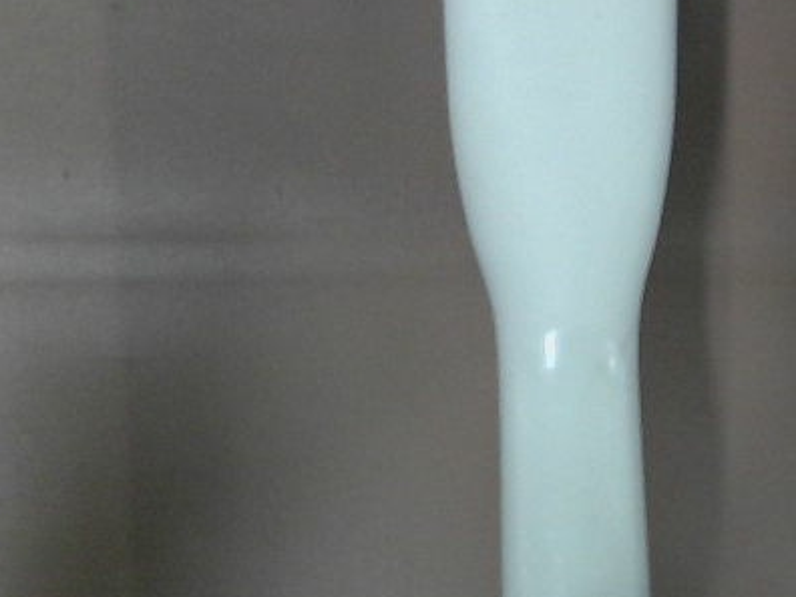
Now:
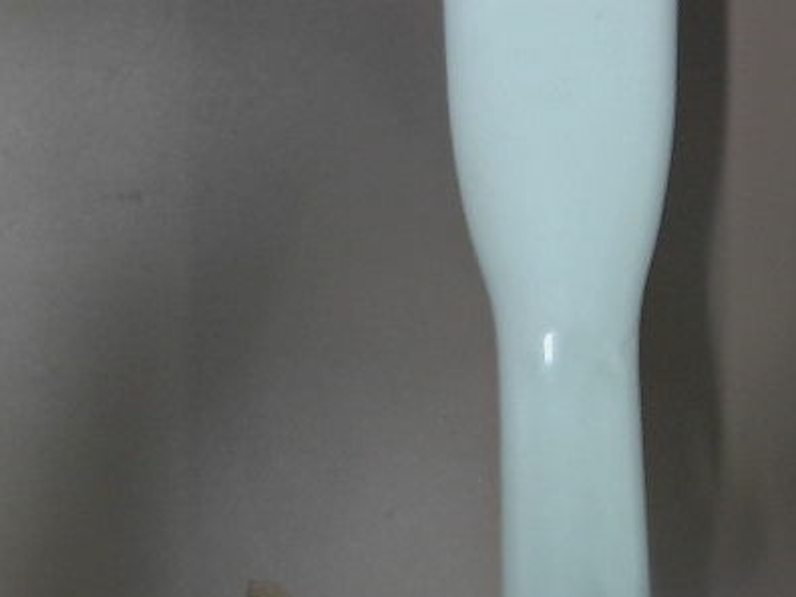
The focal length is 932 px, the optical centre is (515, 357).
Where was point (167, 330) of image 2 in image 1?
[176, 595]
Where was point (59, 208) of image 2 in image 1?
[77, 483]
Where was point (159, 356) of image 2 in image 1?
out of view
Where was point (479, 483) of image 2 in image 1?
out of view
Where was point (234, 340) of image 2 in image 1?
out of view
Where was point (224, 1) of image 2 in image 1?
[239, 298]
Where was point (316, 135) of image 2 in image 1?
[321, 418]
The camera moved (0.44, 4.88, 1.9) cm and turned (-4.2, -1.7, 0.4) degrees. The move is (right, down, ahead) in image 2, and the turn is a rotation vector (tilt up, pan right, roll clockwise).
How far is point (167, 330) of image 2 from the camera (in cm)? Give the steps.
Same point in image 1: (176, 595)
Lens distortion: small
With the camera's turn undone = (176, 595) rotated by (4.2, 1.7, -0.4) degrees = (213, 524)
Shift in y = 524 − 330 = 194 px
Pixels from centre = 524 − 357 = 167 px
Depth = (focal length × move down − pixels from centre × move ahead) / shift = (932 × 4.88 − 167 × 1.9) / 194 = (4548.16 − 317.3) / 194 = 4230.86 / 194 = 21.8 cm
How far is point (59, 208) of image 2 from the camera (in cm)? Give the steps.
Same point in image 1: (77, 483)
Lens distortion: small
With the camera's turn undone = (77, 483) rotated by (4.2, 1.7, -0.4) degrees = (114, 416)
Shift in y = 416 − 208 = 208 px
Pixels from centre = 416 − 357 = 59 px
Depth = (focal length × move down − pixels from centre × move ahead) / shift = (932 × 4.88 − 59 × 1.9) / 208 = (4548.16 − 112.1) / 208 = 4436.06 / 208 = 21.3 cm
